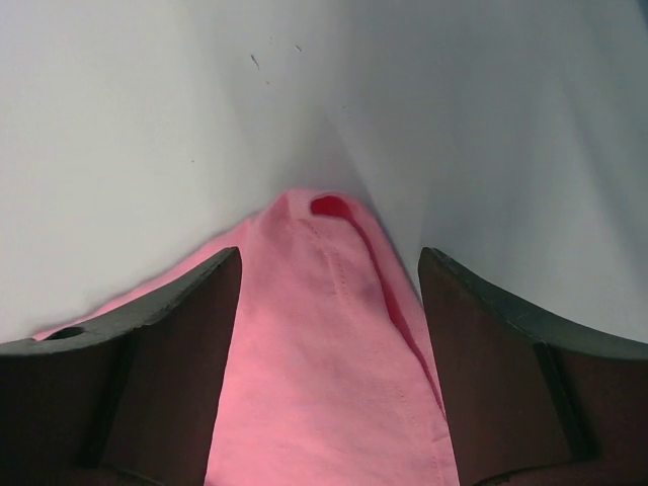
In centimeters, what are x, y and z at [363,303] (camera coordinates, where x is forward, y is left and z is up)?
(19.3, -1.6, -4.7)

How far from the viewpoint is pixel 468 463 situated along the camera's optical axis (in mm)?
104

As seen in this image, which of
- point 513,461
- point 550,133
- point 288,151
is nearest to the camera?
point 513,461

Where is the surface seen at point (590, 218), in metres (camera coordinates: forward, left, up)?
(0.151, -0.101, -0.005)

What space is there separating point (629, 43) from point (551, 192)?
0.054 meters

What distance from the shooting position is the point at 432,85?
165 millimetres

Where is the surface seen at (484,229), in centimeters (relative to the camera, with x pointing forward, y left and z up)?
(16.8, -6.5, -0.9)

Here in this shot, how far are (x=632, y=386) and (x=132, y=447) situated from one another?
0.275 feet

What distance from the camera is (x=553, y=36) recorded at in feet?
0.474

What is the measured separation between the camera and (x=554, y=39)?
0.144 m

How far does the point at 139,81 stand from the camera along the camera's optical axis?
9.00 inches

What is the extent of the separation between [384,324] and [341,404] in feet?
0.211

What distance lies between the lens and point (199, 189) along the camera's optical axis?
22.7cm

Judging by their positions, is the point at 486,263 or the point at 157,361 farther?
the point at 486,263

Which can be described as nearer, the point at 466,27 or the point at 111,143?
the point at 466,27

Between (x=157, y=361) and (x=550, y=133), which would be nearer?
(x=157, y=361)

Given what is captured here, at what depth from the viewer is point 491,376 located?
0.291 feet

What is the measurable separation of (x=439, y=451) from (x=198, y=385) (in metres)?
0.154

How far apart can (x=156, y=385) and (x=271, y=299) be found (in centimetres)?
13.5

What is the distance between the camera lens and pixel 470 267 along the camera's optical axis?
173 mm

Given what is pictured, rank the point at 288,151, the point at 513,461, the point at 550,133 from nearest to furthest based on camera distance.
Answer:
1. the point at 513,461
2. the point at 550,133
3. the point at 288,151

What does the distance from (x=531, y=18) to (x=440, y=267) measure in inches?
3.78

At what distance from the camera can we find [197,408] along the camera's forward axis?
4.03 inches
